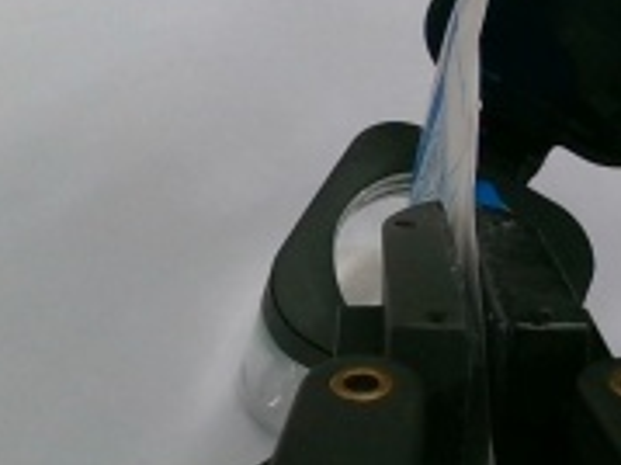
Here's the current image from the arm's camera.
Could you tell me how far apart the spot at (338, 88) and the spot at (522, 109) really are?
roughly 12.8 cm
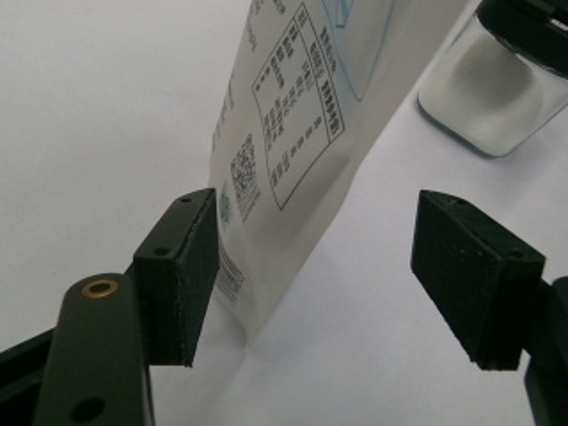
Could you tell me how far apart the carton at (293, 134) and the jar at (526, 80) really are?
roughly 18.6 cm
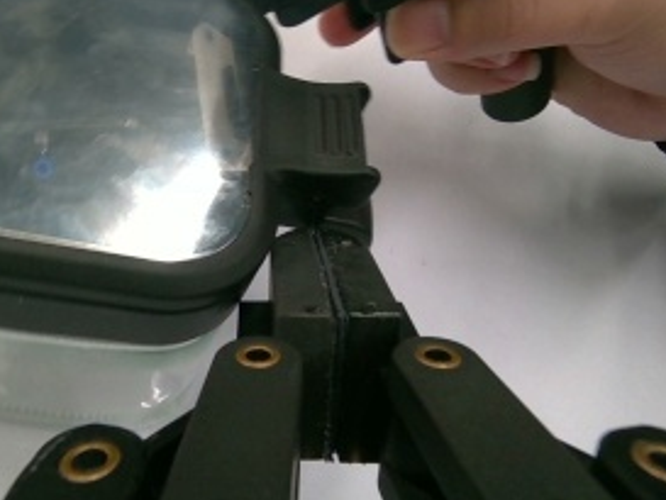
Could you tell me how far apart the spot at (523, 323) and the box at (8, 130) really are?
roughly 18.6 cm
